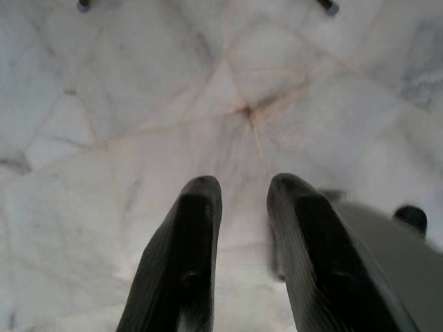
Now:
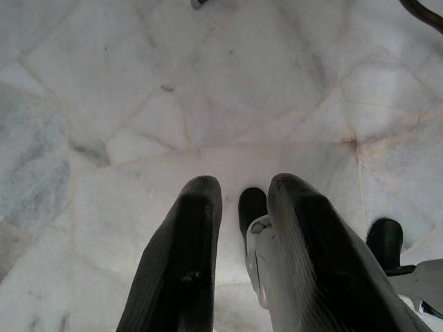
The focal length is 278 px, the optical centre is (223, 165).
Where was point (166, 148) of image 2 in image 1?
[77, 147]
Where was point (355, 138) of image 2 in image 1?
[248, 106]
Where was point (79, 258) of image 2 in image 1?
[17, 260]
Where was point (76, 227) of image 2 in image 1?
[10, 232]
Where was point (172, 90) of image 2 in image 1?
[75, 92]
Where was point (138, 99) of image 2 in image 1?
[46, 107]
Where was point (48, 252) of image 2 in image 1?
out of view
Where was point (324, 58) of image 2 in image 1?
[208, 34]
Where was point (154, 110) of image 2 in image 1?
[62, 113]
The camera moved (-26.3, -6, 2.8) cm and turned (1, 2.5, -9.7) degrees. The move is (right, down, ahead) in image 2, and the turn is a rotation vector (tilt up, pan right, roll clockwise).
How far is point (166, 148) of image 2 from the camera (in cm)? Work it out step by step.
In image 1: (77, 147)
Lens distortion: small
Without the rotation = (77, 147) rotated by (-1, -2.5, 9.7) degrees = (66, 126)
Shift in x = 66 − 166 = -100 px
Pixels from centre = 66 − 223 = -157 px
Depth = (focal length × move right − pixels from centre × move ahead) / shift = (278 × (-26.3) − (-157) × 2.8) / (-100) = (-7311.4 − (-439.6)) / (-100) = -6871.8 / (-100) = 68.7 cm
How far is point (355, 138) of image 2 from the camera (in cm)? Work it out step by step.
In image 1: (248, 106)
Lens distortion: small
Without the rotation = (248, 106) rotated by (-1, -2.5, 9.7) degrees = (245, 115)
Shift in x = 245 − 355 = -110 px
Pixels from centre = 245 − 223 = 22 px
Depth = (focal length × move right − pixels from centre × move ahead) / shift = (278 × (-26.3) − 22 × 2.8) / (-110) = (-7311.4 − 61.6) / (-110) = -7373 / (-110) = 67.0 cm
